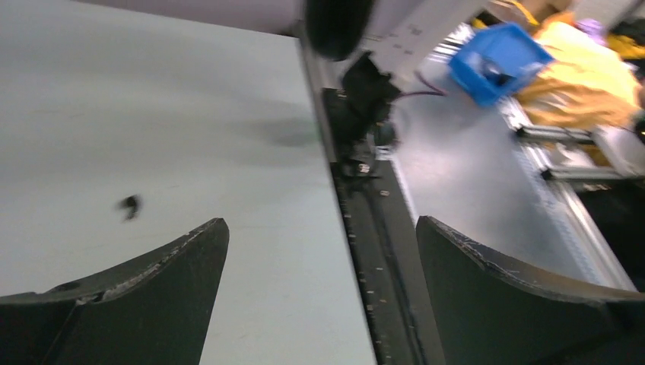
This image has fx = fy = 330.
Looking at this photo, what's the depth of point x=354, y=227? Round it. about 49 centimetres
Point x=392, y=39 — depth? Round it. about 46 centimetres
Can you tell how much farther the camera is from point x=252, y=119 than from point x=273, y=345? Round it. about 16 centimetres
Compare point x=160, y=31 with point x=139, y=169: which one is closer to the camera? point x=139, y=169
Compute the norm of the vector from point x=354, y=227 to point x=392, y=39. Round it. about 28 centimetres
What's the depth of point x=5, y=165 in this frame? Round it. about 38 centimetres
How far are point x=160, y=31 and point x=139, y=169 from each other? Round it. about 29 centimetres
